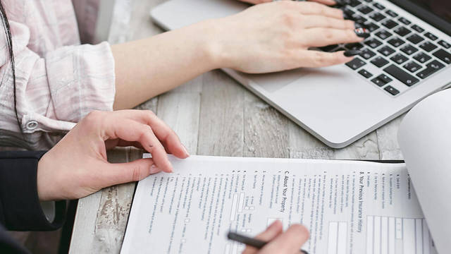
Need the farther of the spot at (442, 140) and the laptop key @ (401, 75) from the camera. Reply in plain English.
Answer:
The laptop key @ (401, 75) is further.
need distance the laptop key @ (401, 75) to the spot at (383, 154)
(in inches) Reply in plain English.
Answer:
Estimated: 4.3 inches.
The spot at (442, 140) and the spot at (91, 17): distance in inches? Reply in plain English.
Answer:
About 21.5 inches.
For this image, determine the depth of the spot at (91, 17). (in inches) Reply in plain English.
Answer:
The camera is 41.5 inches from the spot at (91, 17).
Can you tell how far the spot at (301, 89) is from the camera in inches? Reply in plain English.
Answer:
Close to 34.5 inches.
